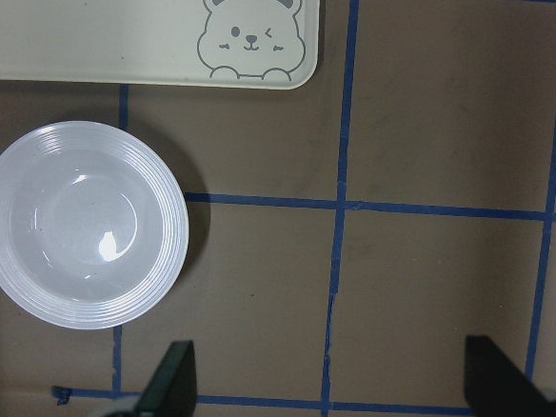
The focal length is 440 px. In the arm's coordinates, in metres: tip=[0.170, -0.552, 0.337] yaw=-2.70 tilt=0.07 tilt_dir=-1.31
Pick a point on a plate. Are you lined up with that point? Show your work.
Plate: at (88, 217)
Spot straight below the gripper: (302, 228)
Gap right in the picture ≈ -0.237 m
Gap up in the picture ≈ 0.018 m
Picture right, in the arm's axes = (cos(yaw), sin(yaw)) = (cos(-2.70), sin(-2.70)) = (-0.904, -0.427)
Picture up, in the arm's axes = (-sin(yaw), cos(yaw)) = (0.427, -0.904)
Move = gap right × picture right + gap up × picture up = -0.237 × (-0.904, -0.427) + 0.018 × (0.427, -0.904) = (0.222, 0.085) m
Target = tip + move = (0.170, -0.552) + (0.222, 0.085) = (0.392, -0.467) m
Distance to move = √(0.222² + 0.085²) = 0.238 m
Lined up (within 0.02 m)? 0.238 ≥ 0.02, so no
